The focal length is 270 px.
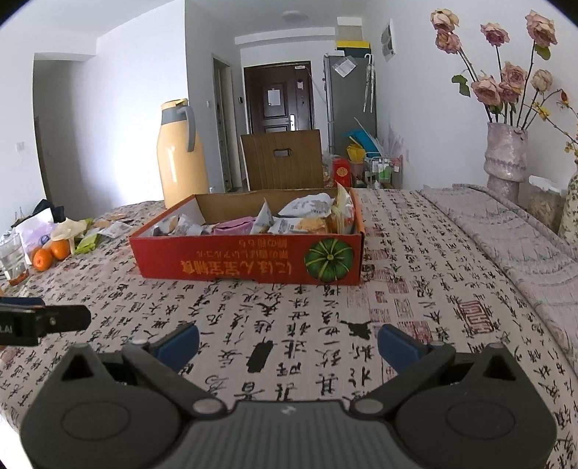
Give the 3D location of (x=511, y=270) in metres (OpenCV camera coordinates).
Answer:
(0.324, 0.042, 0.300)

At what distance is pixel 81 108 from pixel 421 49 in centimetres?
382.9

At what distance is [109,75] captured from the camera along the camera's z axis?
241.4 centimetres

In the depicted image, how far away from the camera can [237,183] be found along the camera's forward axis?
3832 millimetres

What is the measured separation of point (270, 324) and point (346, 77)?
315.7cm

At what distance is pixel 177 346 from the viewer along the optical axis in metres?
0.101

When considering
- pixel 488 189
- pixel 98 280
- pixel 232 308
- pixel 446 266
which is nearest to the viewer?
pixel 232 308

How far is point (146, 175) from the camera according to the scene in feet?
9.555

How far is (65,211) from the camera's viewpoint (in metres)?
3.218

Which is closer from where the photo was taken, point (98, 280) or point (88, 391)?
point (88, 391)

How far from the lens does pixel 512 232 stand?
42.7 centimetres

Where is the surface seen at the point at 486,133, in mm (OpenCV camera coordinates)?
(746, -410, 793)

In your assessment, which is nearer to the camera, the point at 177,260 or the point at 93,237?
the point at 177,260

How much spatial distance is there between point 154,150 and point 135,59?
121.6 centimetres

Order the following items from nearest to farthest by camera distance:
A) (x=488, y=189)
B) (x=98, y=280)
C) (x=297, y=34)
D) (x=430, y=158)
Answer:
(x=98, y=280) < (x=488, y=189) < (x=430, y=158) < (x=297, y=34)

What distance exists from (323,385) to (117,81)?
3.668 meters

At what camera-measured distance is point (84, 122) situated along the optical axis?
2666 mm

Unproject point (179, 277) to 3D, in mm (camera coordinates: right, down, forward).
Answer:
(-156, 59, 367)

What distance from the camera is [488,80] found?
0.400 m

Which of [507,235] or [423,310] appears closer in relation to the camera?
[423,310]

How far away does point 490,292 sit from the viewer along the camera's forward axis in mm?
280

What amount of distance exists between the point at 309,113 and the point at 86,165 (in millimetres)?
3699

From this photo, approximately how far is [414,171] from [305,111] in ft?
11.085
